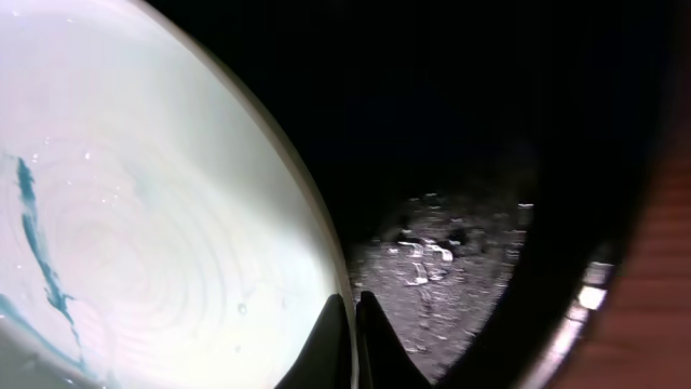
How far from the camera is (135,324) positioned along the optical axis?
0.140 m

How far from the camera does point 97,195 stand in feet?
0.386

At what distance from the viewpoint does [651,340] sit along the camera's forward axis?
10.9 centimetres

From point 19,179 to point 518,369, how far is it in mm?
187

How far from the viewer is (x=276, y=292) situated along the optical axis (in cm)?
11.7

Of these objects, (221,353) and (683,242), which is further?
(221,353)

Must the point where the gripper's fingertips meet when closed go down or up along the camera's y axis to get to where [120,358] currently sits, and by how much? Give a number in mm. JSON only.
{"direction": "down", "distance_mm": 36}

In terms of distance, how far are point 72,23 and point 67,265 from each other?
9.2 centimetres

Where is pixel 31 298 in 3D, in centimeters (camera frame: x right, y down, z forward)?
(-13.1, 4.5, 14.7)

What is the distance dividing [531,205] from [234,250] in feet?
0.299

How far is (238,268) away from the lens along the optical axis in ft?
0.385

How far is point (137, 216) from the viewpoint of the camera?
0.119 m

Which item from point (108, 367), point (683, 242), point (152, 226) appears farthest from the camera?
point (108, 367)

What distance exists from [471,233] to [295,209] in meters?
0.052

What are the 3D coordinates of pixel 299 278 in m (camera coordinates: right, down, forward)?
(-0.014, 0.028, 0.113)

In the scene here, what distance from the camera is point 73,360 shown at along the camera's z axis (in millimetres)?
156

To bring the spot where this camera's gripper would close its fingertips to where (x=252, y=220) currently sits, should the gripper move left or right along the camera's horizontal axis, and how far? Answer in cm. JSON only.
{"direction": "left", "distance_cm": 2.8}

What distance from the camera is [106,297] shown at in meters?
0.138

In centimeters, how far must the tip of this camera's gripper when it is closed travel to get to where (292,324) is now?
3.3

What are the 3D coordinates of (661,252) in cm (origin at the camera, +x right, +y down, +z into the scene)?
(9.0, 1.7, 9.8)

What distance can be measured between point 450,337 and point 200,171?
0.098 m

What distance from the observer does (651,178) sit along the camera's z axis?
90 mm

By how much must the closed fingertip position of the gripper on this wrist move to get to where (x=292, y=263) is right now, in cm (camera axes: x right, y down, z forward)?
(-1.6, -1.3, 1.7)

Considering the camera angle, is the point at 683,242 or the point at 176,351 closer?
the point at 683,242

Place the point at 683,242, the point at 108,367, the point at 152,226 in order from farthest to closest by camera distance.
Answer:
the point at 108,367, the point at 152,226, the point at 683,242

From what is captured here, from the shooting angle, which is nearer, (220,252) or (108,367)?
(220,252)

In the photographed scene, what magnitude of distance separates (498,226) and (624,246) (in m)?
0.036
